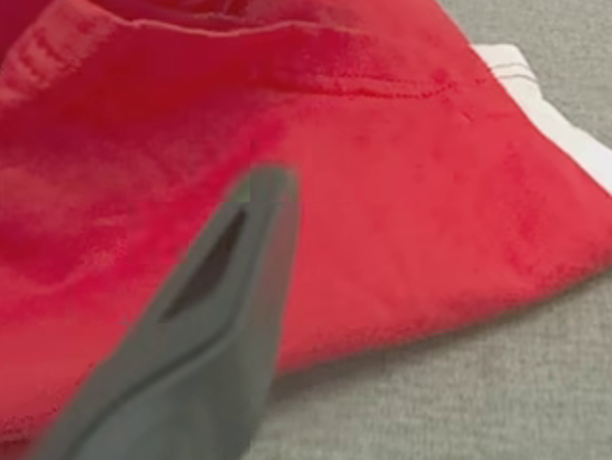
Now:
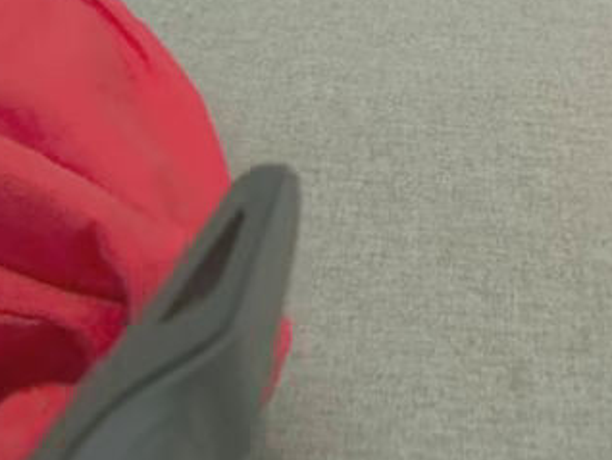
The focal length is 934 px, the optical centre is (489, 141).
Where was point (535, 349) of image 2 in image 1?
[509, 334]
